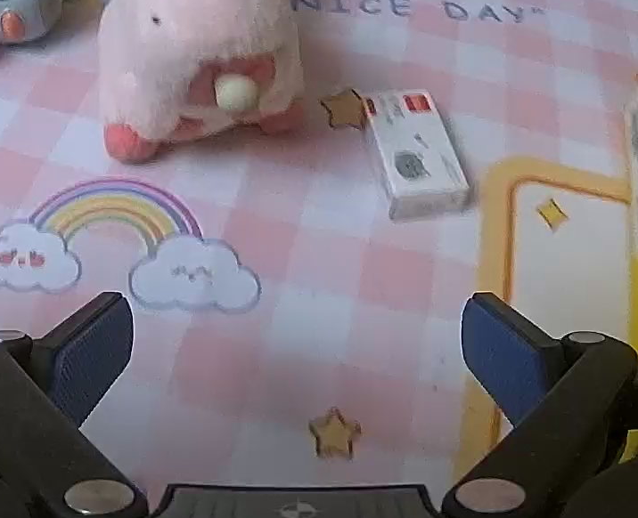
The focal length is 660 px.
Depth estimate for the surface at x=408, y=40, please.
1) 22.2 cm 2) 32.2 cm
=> 2) 32.2 cm
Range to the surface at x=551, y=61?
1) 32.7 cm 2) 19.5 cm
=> 1) 32.7 cm
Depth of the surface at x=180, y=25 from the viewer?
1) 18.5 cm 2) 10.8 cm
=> 1) 18.5 cm
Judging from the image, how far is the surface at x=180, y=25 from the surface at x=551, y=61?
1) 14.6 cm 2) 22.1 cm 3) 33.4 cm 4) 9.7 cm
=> 2) 22.1 cm
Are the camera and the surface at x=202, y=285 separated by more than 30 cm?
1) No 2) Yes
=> 1) No
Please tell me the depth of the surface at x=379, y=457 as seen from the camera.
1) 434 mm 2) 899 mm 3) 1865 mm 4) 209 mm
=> 4) 209 mm
